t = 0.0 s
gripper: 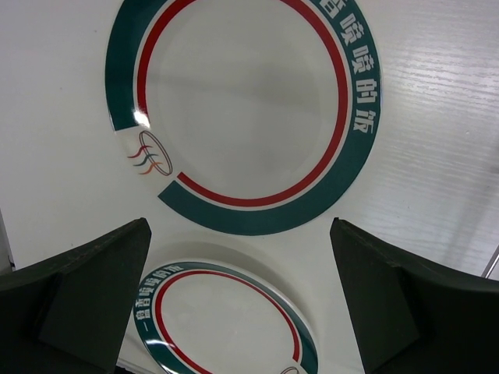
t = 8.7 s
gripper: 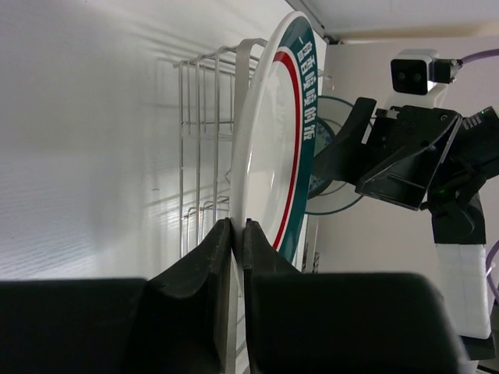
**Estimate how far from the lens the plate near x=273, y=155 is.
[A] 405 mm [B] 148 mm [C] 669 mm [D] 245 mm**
D

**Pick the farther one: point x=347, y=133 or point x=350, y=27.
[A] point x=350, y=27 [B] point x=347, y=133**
A

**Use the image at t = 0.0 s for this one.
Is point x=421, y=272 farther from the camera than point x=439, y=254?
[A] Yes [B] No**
B

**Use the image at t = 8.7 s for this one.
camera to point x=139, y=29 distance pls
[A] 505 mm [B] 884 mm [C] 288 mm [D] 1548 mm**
C

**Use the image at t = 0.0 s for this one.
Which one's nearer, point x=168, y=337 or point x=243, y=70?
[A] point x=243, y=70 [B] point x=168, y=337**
A

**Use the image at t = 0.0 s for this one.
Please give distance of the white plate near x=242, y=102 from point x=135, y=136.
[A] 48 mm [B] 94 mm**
B

